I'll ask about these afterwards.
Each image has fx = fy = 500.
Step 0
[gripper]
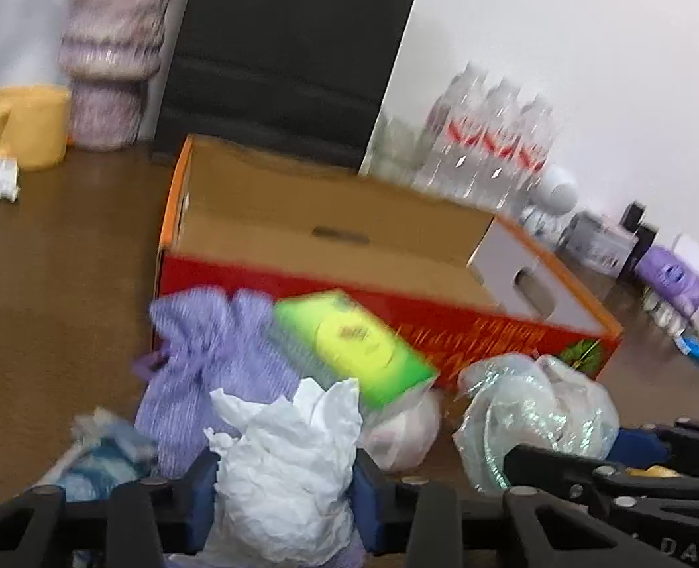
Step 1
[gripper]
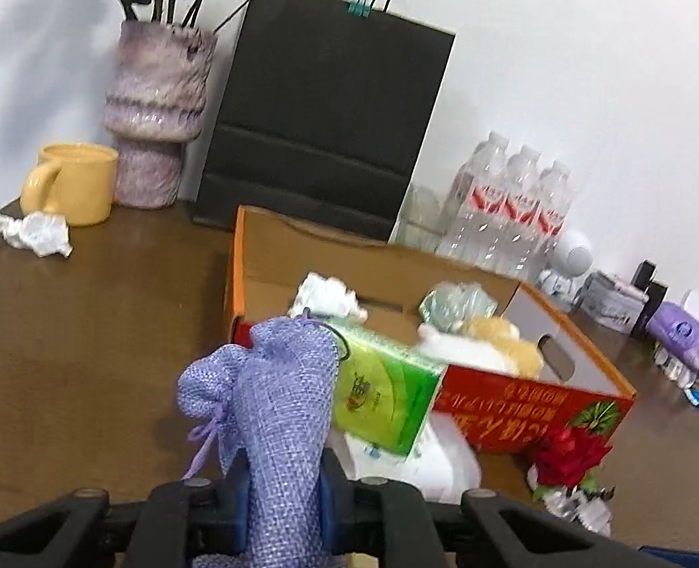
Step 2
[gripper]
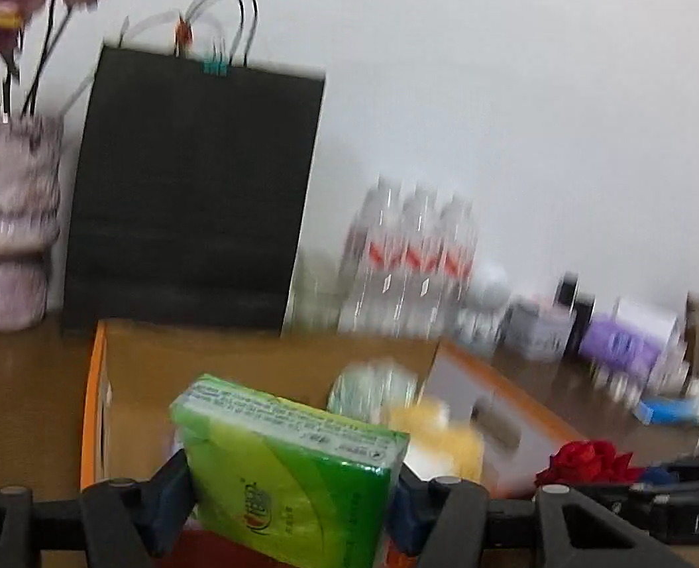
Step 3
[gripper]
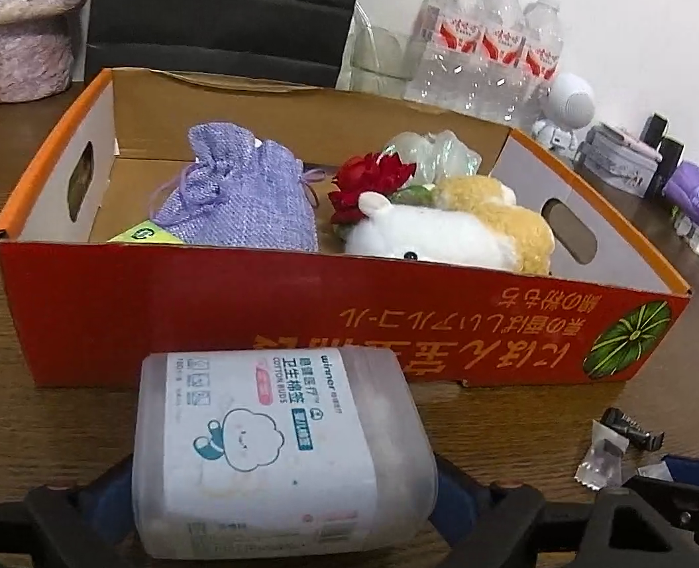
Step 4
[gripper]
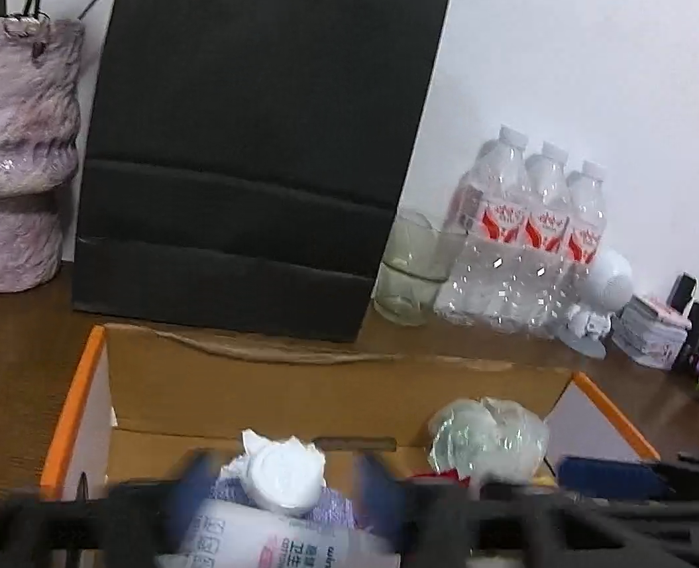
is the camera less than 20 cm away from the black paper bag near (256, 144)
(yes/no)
No

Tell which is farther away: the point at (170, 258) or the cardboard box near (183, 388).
The point at (170, 258)

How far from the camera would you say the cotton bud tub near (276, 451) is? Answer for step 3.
Roughly 11.9 cm

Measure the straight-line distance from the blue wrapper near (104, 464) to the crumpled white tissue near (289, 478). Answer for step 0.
Roughly 8.7 cm

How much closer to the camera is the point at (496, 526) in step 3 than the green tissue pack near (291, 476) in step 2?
3.5 cm

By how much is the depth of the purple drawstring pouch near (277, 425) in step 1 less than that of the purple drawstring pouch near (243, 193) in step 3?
10.7 cm

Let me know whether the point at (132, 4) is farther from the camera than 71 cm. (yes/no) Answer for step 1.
No

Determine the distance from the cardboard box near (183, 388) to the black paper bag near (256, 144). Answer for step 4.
Roughly 19.7 cm

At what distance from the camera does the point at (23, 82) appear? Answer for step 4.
Roughly 29.1 cm

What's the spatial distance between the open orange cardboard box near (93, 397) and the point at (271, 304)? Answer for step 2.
Roughly 31.9 cm

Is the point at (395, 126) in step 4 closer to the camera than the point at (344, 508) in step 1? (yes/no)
No

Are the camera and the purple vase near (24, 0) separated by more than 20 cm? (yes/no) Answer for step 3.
Yes

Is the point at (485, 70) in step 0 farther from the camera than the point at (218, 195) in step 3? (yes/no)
Yes

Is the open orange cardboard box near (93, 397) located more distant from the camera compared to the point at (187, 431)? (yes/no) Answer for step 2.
Yes

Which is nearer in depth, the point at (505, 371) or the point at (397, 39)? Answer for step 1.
The point at (505, 371)

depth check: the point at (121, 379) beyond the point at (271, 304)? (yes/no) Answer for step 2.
No

